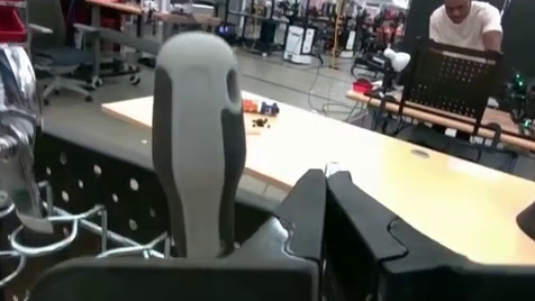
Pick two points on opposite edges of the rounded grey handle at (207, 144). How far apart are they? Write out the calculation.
Real size ≈ 2.8 cm
Endpoints: (153, 144), (245, 144)
Size in pixels = 245 − 153 = 92 px
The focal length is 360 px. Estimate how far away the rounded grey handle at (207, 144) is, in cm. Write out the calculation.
Depth = focal length × real size / size in pixels = 360 × 2.8 / 92 = 11.0 cm
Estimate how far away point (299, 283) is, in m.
0.034
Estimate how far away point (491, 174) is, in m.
1.334
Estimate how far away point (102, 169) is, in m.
0.189
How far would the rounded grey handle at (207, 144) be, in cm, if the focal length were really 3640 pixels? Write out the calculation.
Depth = focal length × real size / size in pixels = 3640 × 2.8 / 92 = 110.8 cm
